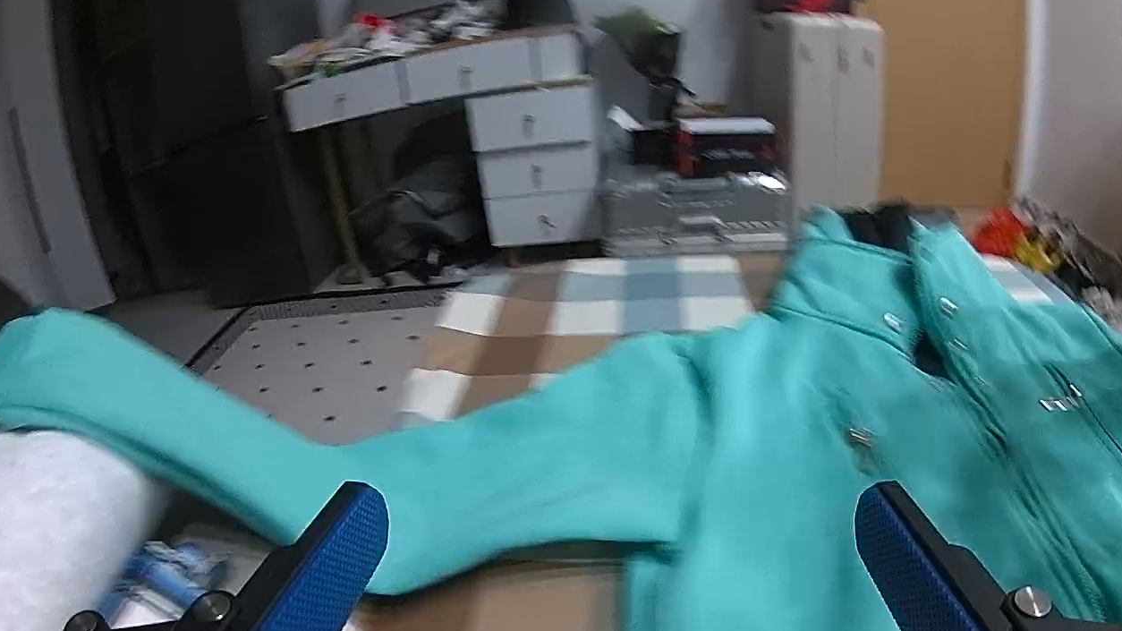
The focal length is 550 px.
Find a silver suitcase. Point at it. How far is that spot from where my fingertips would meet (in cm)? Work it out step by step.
Where the fingertips would meet: at (619, 471), depth ~ 13.1 cm
Silver suitcase: at (657, 210), depth ~ 128.4 cm
Forward = object depth - fingertip depth = 128.4 - 13.1 = 115.3 cm
Right of the fingertips ~ 8.7 cm
Down from the fingertips ~ -31.2 cm
Distance = sqrt(forward**2 + right**2 + down**2) = sqrt(115.3**2 + 8.7**2 + (-31.2)**2) = 119.8 cm
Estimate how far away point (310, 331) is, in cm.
146.2
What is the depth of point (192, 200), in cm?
150.3
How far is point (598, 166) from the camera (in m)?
1.477
